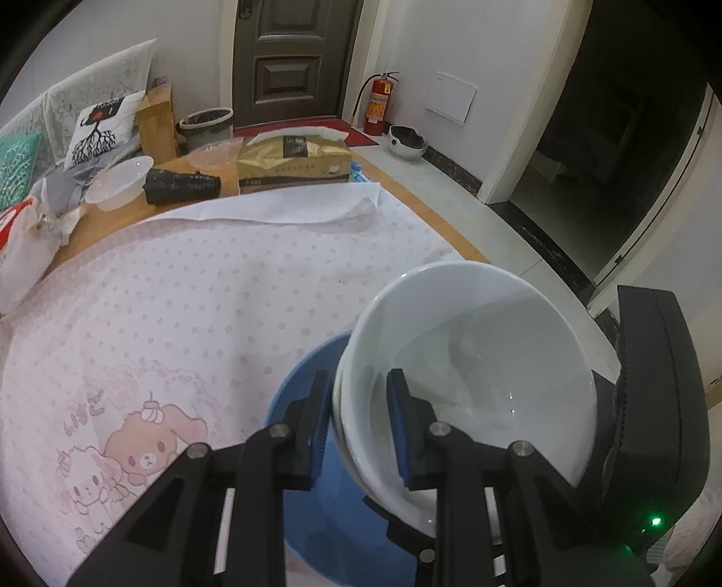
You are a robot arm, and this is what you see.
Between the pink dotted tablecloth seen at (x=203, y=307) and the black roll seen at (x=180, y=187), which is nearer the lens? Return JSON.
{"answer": "pink dotted tablecloth"}

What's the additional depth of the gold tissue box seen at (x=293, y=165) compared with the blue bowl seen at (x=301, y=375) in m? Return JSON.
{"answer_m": 0.148}

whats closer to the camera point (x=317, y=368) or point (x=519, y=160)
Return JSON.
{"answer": "point (x=317, y=368)"}

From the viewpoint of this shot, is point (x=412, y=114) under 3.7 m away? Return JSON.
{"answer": true}

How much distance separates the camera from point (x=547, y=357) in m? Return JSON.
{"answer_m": 0.135}

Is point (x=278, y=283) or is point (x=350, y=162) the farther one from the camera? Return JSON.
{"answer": "point (x=350, y=162)"}

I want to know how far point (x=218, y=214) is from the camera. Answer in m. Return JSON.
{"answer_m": 0.301}

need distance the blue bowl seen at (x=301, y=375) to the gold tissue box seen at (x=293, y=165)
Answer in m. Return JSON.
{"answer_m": 0.278}

